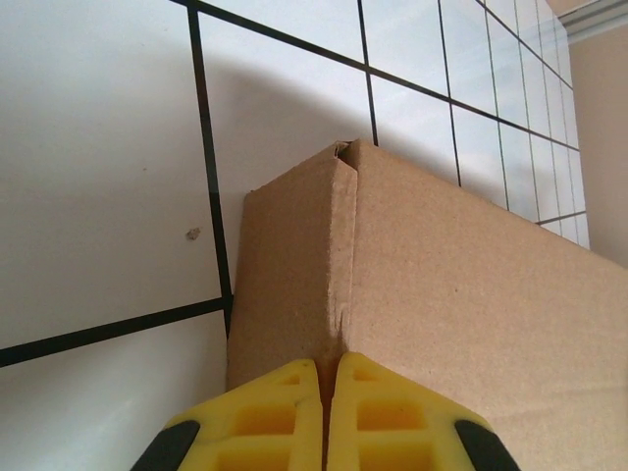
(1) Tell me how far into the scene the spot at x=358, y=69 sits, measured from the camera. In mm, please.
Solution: 194 millimetres
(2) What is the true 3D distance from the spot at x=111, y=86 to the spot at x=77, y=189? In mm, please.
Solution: 31 millimetres
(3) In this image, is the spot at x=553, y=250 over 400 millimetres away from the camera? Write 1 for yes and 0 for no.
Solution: 0
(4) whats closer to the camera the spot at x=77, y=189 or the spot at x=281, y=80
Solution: the spot at x=77, y=189
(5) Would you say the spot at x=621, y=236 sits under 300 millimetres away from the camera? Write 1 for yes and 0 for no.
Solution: 0
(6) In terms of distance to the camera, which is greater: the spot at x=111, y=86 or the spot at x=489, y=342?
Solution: the spot at x=489, y=342
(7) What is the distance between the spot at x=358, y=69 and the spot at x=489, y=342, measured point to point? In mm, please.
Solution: 140 millimetres
